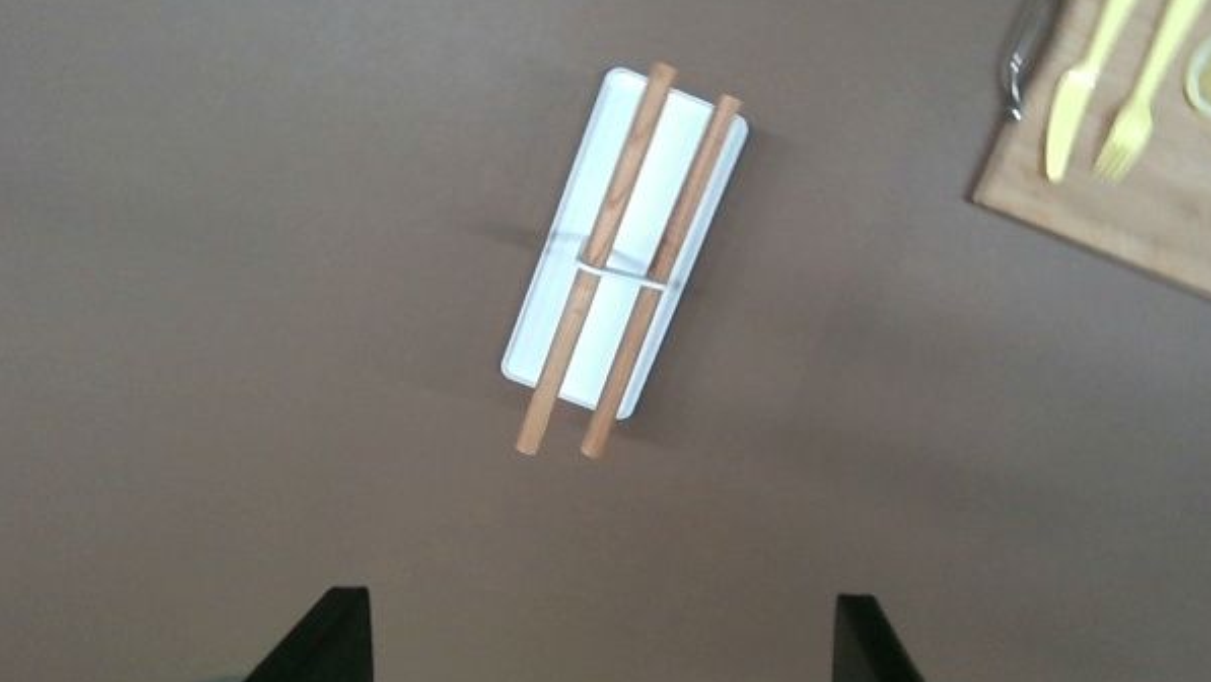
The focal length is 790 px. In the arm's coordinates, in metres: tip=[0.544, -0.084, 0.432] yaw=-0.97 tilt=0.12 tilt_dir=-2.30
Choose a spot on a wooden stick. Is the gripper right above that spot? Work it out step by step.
Wooden stick: at (662, 78)
Where the gripper would land: (621, 332)
Gap right in the image ≈ 0.028 m
Gap up in the image ≈ 0.148 m
Image right, in the arm's axes = (cos(yaw), sin(yaw)) = (cos(-0.97), sin(-0.97)) = (0.565, -0.825)
Image up, in the arm's axes = (-sin(yaw), cos(yaw)) = (0.825, 0.565)
Move = gap right × image right + gap up × image up = 0.028 × (0.565, -0.825) + 0.148 × (0.825, 0.565) = (0.138, 0.061) m
Goal = tip + move = (0.544, -0.084) + (0.138, 0.061) = (0.682, -0.023) m
Length of the move = √(0.138² + 0.061²) = 0.151 m
Lined up (within 0.02 m)? 0.151 ≥ 0.02, so no
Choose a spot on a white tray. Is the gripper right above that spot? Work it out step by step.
White tray: at (680, 128)
Where the gripper would land: (621, 332)
Gap right in the image ≈ 0.044 m
Gap up in the image ≈ 0.128 m
Image right, in the arm's axes = (cos(yaw), sin(yaw)) = (cos(-0.97), sin(-0.97)) = (0.565, -0.825)
Image up, in the arm's axes = (-sin(yaw), cos(yaw)) = (0.825, 0.565)
Move = gap right × image right + gap up × image up = 0.044 × (0.565, -0.825) + 0.128 × (0.825, 0.565) = (0.130, 0.036) m
Goal = tip + move = (0.544, -0.084) + (0.130, 0.036) = (0.674, -0.048) m
Length of the move = √(0.130² + 0.036²) = 0.135 m
Lined up (within 0.02 m)? 0.135 ≥ 0.02, so no
